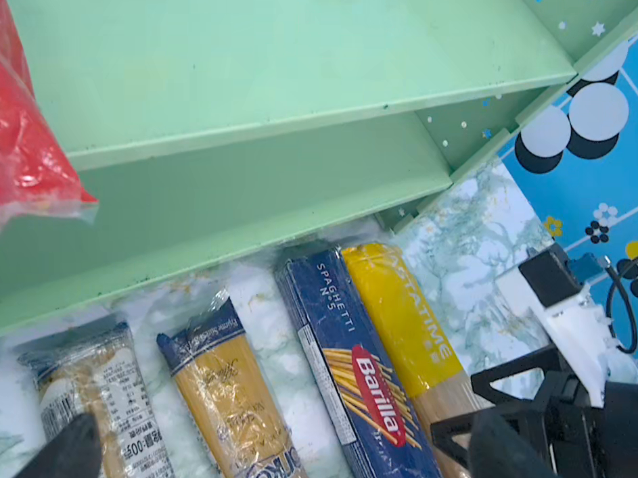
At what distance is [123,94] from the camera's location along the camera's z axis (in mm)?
166

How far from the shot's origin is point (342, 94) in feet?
0.731

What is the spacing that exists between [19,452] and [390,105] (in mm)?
343

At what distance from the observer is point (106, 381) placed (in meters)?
0.349

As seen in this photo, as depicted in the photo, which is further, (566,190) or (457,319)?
(566,190)

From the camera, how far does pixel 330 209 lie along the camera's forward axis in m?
0.388

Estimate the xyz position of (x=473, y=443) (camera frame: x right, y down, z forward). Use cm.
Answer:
(3.1, 3.8, 10.1)

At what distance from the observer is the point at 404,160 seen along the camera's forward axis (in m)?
0.457

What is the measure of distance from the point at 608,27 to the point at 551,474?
359 millimetres

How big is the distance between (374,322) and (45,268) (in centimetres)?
31.7

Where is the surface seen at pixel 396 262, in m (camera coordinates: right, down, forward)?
(0.085, 0.020, 0.532)

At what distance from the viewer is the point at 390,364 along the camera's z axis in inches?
18.32

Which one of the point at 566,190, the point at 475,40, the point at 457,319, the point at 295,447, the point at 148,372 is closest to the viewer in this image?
the point at 475,40

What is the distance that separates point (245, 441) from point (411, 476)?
141 mm

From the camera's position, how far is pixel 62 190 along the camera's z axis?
0.119 m

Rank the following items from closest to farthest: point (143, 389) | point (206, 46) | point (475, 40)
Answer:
point (206, 46) → point (475, 40) → point (143, 389)

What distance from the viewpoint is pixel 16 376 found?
0.350 m

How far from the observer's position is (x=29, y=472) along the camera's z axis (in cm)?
7.5

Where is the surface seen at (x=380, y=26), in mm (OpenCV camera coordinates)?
(37, -121, 264)

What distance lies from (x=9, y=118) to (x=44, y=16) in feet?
0.273

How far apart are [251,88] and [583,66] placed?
0.280 m

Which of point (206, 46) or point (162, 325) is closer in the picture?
point (206, 46)

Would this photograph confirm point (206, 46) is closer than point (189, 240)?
Yes
